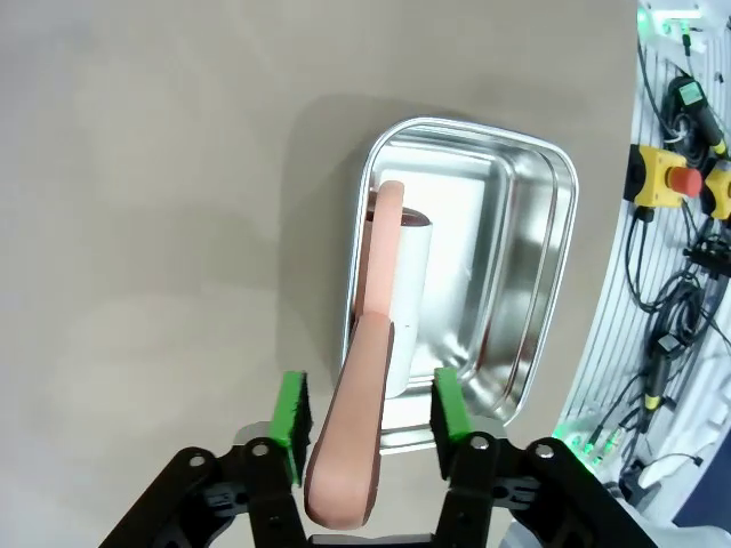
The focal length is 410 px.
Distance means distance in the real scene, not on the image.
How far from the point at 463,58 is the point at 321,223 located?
0.430 feet

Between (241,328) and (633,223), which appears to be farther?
(633,223)

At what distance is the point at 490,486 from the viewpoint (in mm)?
85

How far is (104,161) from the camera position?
18.1 cm

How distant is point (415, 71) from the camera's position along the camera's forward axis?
215 millimetres

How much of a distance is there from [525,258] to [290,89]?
171 millimetres

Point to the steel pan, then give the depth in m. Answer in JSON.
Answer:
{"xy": [537, 297], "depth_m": 0.238}

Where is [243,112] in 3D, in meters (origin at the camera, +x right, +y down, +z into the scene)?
(-0.062, -0.087, 0.197)

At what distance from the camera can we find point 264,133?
0.204m

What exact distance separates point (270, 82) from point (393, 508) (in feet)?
1.133

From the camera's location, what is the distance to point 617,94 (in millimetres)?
261

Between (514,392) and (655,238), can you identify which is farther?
(655,238)

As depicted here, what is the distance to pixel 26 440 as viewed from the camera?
21.0 centimetres

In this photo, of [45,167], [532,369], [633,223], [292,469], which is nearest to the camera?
[292,469]

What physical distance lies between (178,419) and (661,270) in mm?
701

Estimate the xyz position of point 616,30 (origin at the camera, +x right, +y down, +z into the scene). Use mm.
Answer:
(199, -197, 241)

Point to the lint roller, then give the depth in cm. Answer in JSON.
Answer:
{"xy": [411, 287], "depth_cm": 20.7}

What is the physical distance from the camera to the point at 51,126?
16.4 centimetres

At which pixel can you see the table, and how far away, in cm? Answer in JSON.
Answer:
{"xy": [138, 228], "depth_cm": 19.9}

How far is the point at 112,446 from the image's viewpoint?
0.767ft
